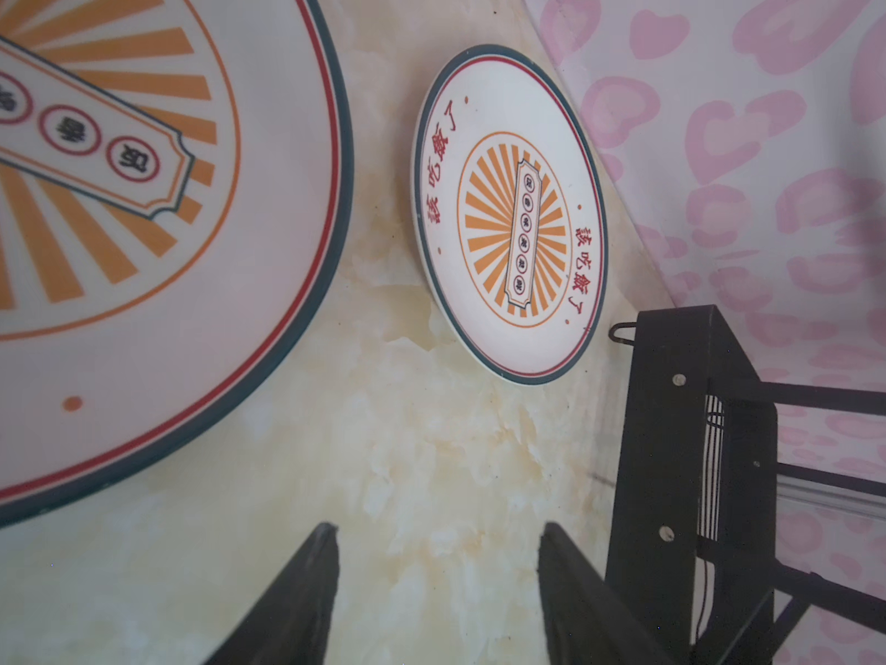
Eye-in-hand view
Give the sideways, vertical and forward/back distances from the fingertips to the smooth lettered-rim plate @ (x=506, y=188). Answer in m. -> right by 0.047 / up by 0.059 / forward by 0.180
